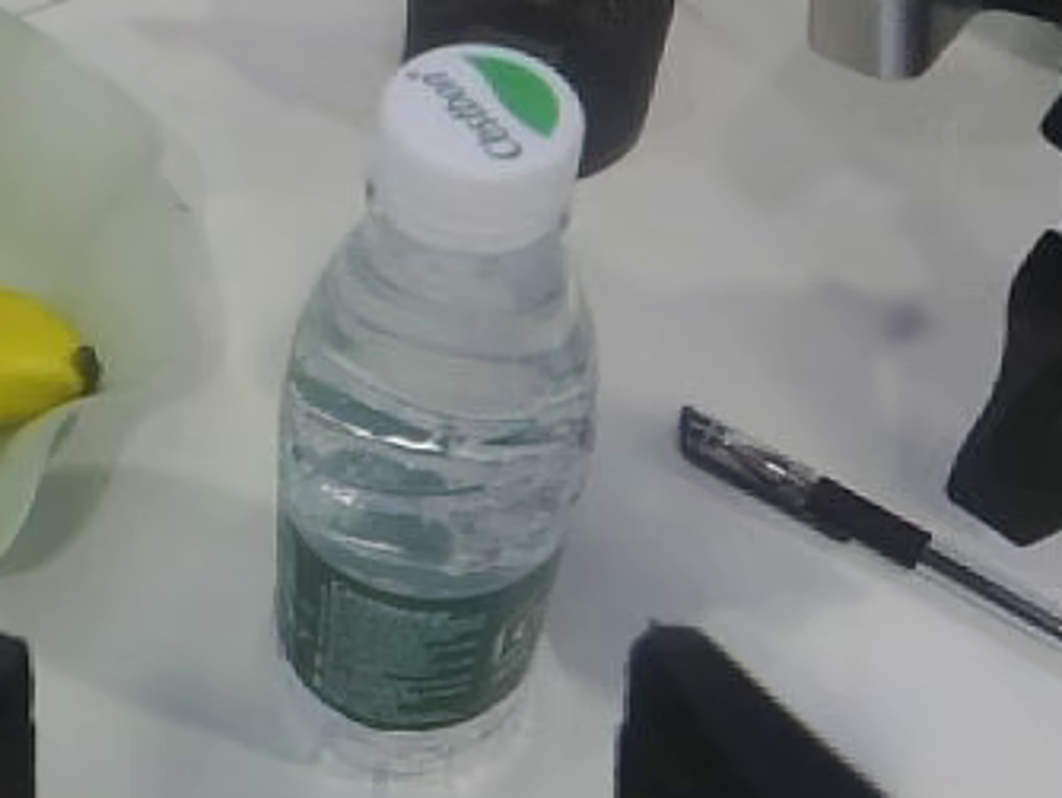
the bottle real width:
5.5 cm.
